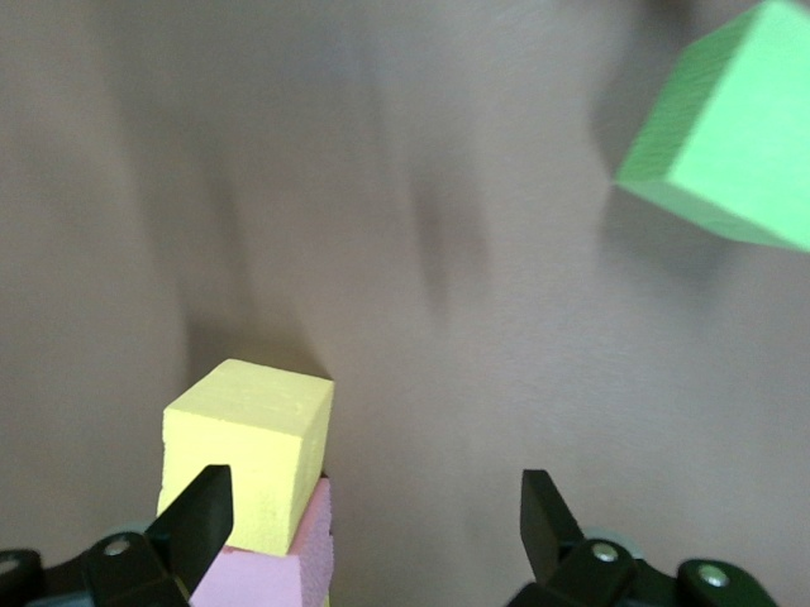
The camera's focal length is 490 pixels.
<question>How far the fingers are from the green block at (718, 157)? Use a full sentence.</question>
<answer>The separation between the fingertips and the green block at (718, 157) measures 15.8 cm.</answer>
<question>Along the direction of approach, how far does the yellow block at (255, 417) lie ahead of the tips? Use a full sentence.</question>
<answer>Only counting the approach direction, the yellow block at (255, 417) is forward of the fingertip plane by 4.0 cm.</answer>
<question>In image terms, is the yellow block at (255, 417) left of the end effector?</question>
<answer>yes</answer>
